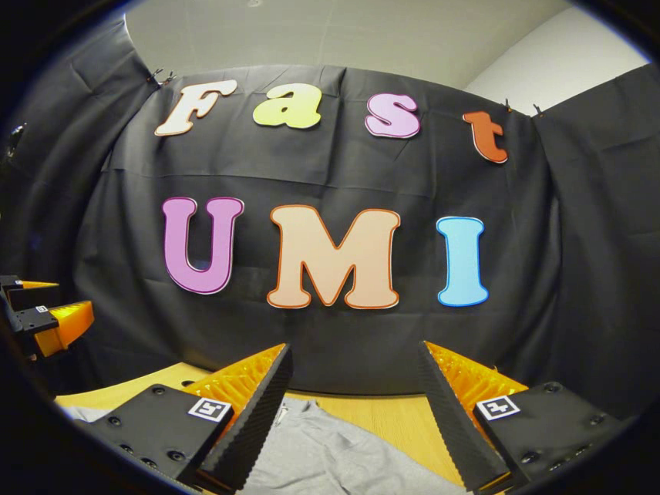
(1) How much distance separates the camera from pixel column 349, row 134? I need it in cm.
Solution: 80.2
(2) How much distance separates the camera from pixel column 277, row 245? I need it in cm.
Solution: 69.6
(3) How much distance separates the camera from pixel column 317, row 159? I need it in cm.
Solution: 74.7
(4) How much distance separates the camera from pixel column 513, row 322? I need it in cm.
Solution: 62.7
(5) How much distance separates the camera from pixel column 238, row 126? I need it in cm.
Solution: 70.7
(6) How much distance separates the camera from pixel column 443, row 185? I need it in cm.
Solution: 75.9
